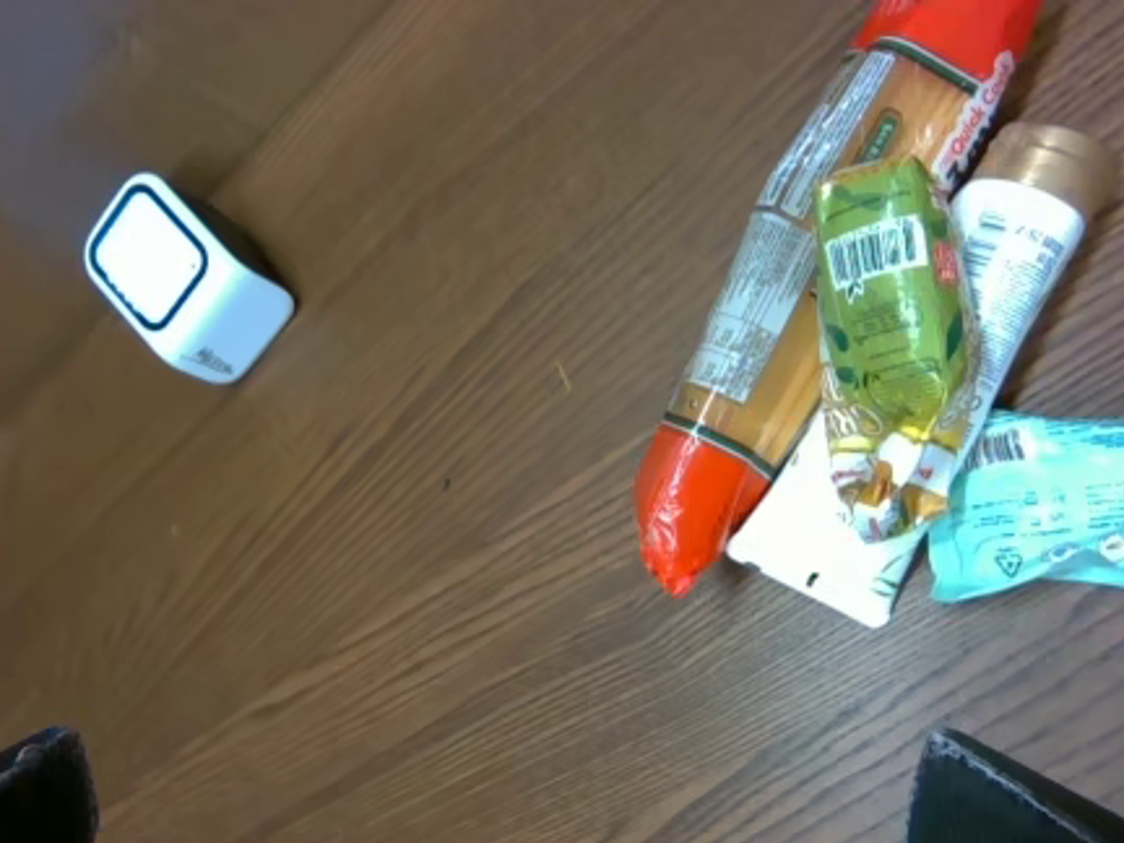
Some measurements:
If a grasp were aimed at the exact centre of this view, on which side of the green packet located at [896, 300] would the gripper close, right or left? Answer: left
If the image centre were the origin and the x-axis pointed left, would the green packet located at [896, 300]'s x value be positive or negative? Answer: negative
